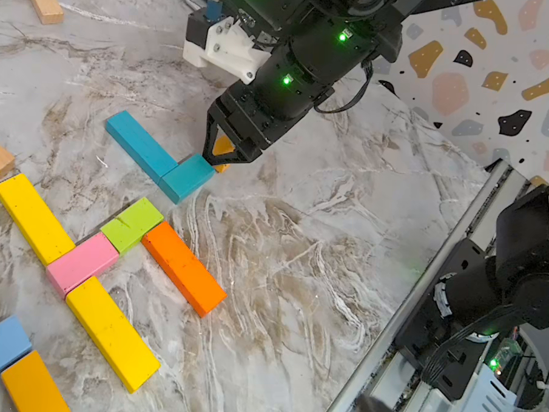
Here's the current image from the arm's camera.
Q: How far does the camera sit from point (301,350)? I need it in inches. Tell me briefly.
A: The camera sees point (301,350) at a depth of 16.1 inches.
Q: From where the camera stands, is point (191,7) or point (128,403) closer? Use a full sentence.
A: Of point (128,403) and point (191,7), the one nearer the lens is point (128,403).
Q: What's the 3D distance point (128,403) to point (7,233)? I need it in inches. Use a full sentence.
A: Measured point to point, point (128,403) and point (7,233) are 6.8 inches apart.
Q: Which one is more distant from the lens: point (7,233) or point (511,337)? Tell me briefly.
A: For point (7,233) versus point (511,337), the deeper object is point (511,337).
Q: How much distance separates the camera from point (48,199)? I need it in inches. Tell me briefly.
A: The distance between the lens and point (48,199) is 13.8 inches.
Q: Tell me the distance from the camera to point (345,252). I need it in inches. Tell me briefly.
A: The range from the camera to point (345,252) is 19.8 inches.
Q: For the log: distance between point (48,199) and point (191,7)? I need it in inches. Tell me briefly.
A: Between point (48,199) and point (191,7), the distance is 15.8 inches.
Q: Measure point (511,337) to point (345,252), straight line. I need it in inches. Tell me briefly.
A: The straight-line distance between point (511,337) and point (345,252) is 7.9 inches.
